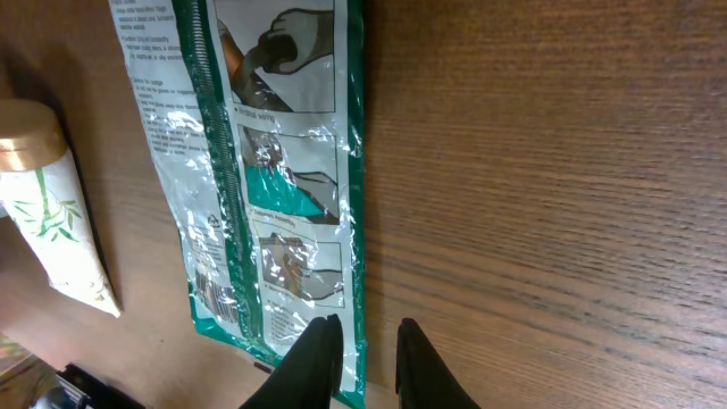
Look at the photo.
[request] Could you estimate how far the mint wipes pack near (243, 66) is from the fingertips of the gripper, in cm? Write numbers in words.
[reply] eleven centimetres
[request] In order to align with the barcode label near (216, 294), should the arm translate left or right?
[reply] left
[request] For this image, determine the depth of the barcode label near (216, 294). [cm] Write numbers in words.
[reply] twenty-three centimetres
